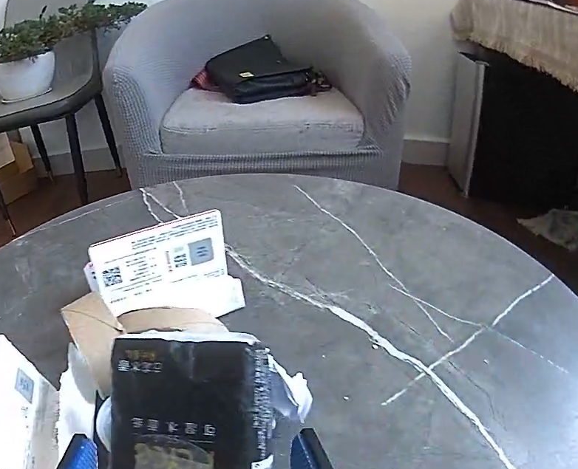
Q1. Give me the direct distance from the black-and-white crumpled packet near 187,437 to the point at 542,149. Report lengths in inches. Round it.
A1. 62 in.

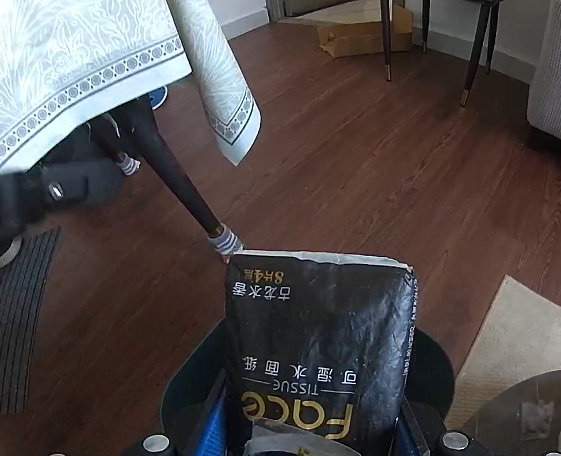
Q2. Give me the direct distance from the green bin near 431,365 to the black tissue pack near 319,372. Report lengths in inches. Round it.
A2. 10 in.

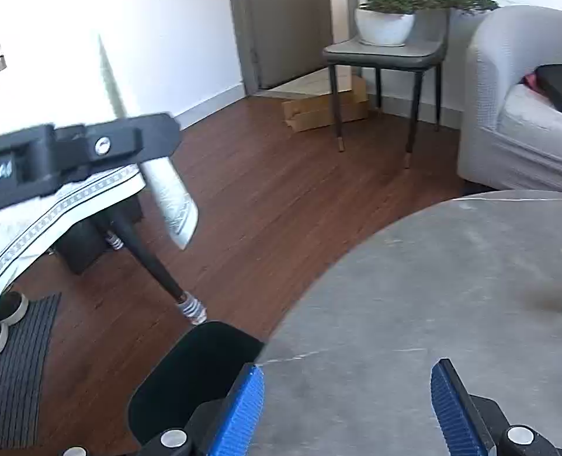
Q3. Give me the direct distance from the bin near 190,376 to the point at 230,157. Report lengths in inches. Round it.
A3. 47 in.

